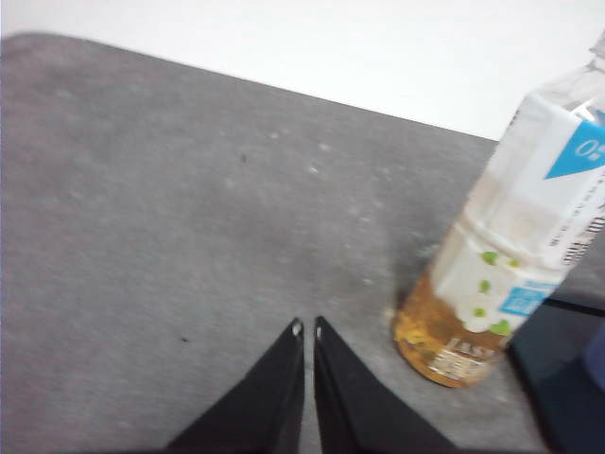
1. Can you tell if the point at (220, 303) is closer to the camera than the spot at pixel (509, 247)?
no
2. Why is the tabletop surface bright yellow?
The surface is actually dark grey, not bright yellow.
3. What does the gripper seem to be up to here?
It may be getting ready to pick something up from the surface, though nothing is in its grip yet.
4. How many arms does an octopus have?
Eight arms
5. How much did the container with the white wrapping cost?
The photo doesn't show a price, so I can't tell what it cost.
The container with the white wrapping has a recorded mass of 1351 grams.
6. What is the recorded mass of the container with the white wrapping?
1351 grams
